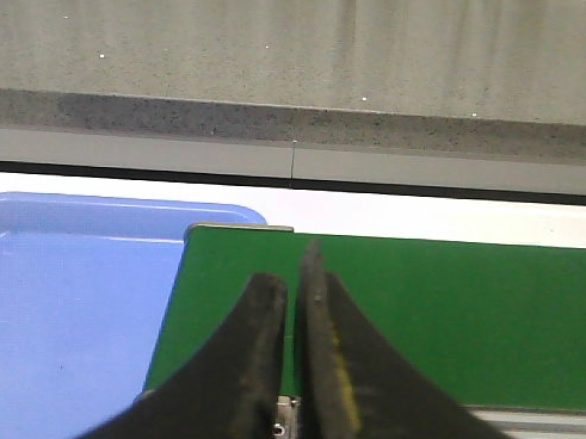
Distance of pixel (x=525, y=100) from the lens in cm?
Around 60.7 cm.
Estimate the distance that separates pixel (x=554, y=173) and pixel (x=449, y=133). Answer in cm.
Around 12.1 cm.
How far off is pixel (x=270, y=92) from pixel (x=48, y=172) in cm?
Around 25.0 cm.
